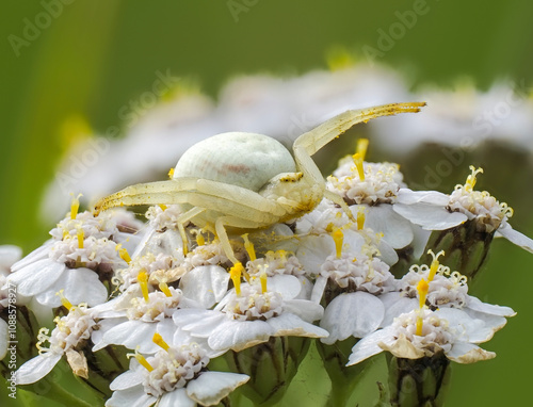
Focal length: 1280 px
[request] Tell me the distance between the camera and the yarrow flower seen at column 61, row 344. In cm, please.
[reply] Roughly 6.1 cm.
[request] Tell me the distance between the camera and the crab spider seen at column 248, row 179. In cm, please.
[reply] Roughly 6.4 cm.
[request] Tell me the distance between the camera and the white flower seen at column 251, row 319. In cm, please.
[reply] Roughly 5.8 cm.
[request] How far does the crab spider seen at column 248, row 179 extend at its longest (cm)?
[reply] Roughly 1.7 cm.
